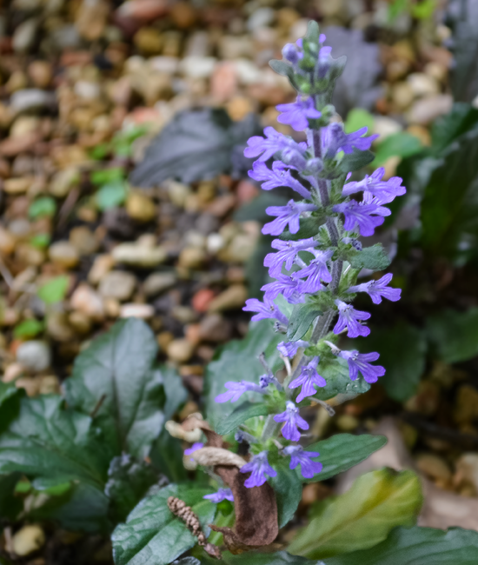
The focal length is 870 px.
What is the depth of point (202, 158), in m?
0.330
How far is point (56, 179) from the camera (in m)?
0.396
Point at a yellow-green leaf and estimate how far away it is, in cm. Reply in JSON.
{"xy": [361, 515], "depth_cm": 25.1}
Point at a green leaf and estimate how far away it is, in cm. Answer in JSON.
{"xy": [121, 386], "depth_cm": 27.1}
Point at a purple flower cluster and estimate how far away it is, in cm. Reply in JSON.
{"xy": [314, 254], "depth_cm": 19.9}
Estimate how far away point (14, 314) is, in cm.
35.5
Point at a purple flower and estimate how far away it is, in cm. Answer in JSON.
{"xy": [277, 177], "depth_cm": 20.0}
